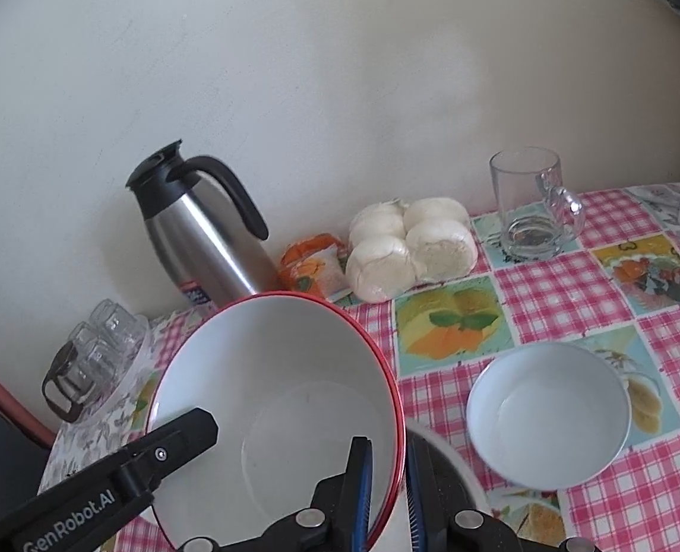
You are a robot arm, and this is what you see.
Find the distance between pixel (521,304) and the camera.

Roughly 33.9cm.

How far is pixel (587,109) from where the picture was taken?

Roughly 41.5cm.

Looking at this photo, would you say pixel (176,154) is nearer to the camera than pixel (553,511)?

No.

